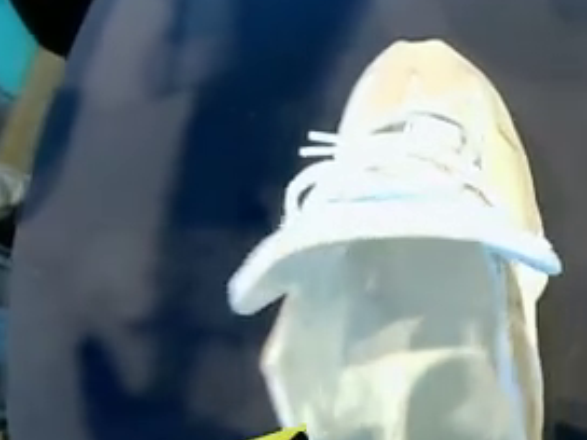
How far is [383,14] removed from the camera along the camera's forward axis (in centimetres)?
31.2

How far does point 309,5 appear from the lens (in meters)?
0.343

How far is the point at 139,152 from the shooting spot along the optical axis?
0.359 metres

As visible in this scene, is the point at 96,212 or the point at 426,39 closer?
the point at 426,39

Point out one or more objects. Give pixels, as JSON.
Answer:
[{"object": "cream shoe", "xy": [404, 367]}]

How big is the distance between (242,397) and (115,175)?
211 millimetres

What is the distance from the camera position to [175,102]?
0.361m

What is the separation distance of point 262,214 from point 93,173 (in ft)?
0.614

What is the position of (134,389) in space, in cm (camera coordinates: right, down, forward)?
(-12.1, 11.0, 29.6)

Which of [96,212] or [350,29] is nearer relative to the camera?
[350,29]

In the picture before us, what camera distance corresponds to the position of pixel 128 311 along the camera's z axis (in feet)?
1.034

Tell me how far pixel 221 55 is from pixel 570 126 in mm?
272

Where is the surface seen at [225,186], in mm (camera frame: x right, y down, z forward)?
(-48, -23, 311)

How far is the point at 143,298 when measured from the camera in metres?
0.312

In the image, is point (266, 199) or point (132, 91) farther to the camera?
point (132, 91)

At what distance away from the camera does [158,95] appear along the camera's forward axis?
0.373 meters

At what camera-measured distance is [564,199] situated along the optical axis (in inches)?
8.71

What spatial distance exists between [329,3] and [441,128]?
0.713ft
